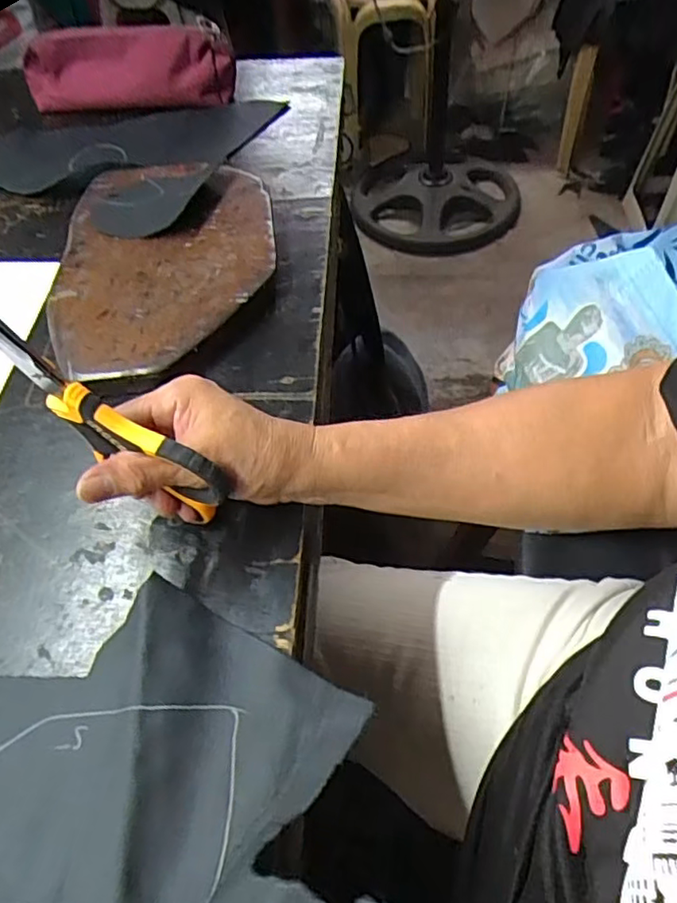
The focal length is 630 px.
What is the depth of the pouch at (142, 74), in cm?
71.1
